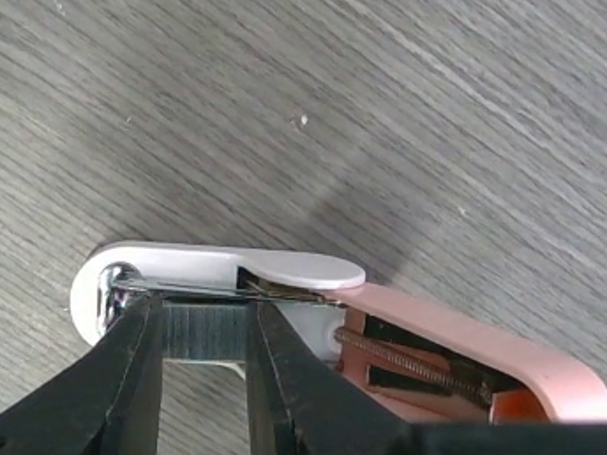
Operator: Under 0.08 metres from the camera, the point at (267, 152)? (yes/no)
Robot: no
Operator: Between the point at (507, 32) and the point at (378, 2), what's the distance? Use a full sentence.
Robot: The 3D distance between the point at (507, 32) and the point at (378, 2) comes to 0.031 metres.
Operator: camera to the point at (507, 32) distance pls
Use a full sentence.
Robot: The z-distance from the camera to the point at (507, 32) is 0.167 metres.
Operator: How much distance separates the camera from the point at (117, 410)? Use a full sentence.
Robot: The camera is separated from the point at (117, 410) by 0.084 metres.
